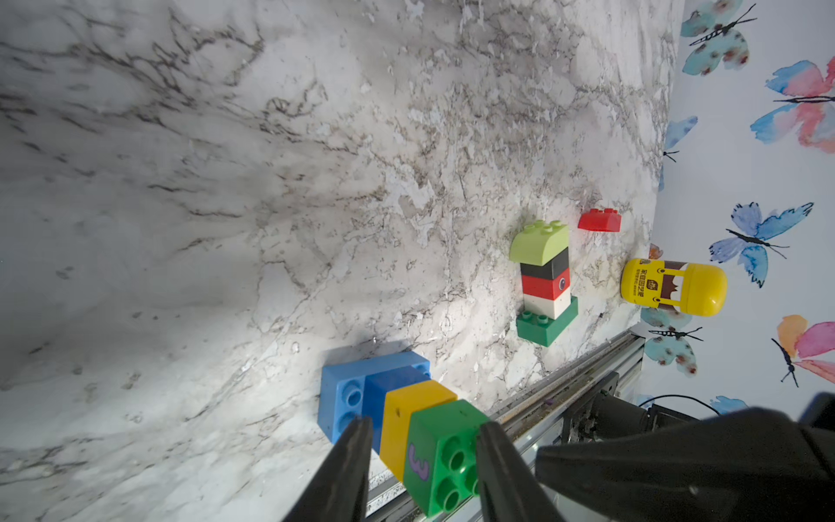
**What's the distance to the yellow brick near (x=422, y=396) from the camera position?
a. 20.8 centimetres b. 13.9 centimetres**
b.

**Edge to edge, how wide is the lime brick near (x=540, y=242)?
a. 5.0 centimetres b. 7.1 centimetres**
a.

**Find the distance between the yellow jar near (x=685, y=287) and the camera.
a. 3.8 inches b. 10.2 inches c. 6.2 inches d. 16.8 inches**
d.

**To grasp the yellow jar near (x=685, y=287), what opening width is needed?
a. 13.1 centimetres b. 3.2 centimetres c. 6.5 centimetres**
c.

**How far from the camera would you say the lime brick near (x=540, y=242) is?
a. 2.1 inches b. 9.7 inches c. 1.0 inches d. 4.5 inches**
b.

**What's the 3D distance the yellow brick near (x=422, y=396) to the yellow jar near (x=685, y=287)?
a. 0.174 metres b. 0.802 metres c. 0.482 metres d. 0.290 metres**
c.

